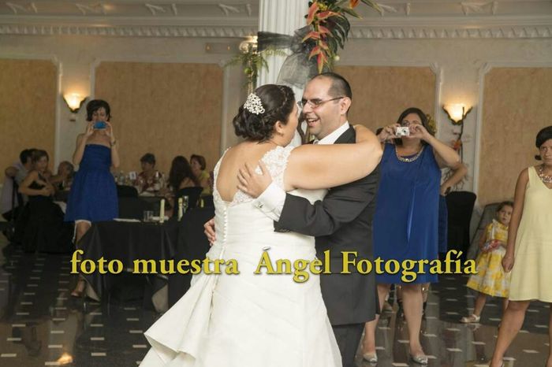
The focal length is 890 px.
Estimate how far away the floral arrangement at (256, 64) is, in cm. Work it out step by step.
Edges: (283, 51), (246, 92)
Real size: about 32.7 cm
Apparent size = sqrt((283 - 246)^2 + (92 - 51)^2) = 55 px
Distance from the camera = focal length * real size / apparent size = 890 * 32.7 / 55 = 529.1 cm
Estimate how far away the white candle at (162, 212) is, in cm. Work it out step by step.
Edges: (162, 198), (162, 222)
Real size: about 23.1 cm
Apparent size = 222 - 198 = 24 px
Distance from the camera = focal length * real size / apparent size = 890 * 23.1 / 24 = 856.6 cm
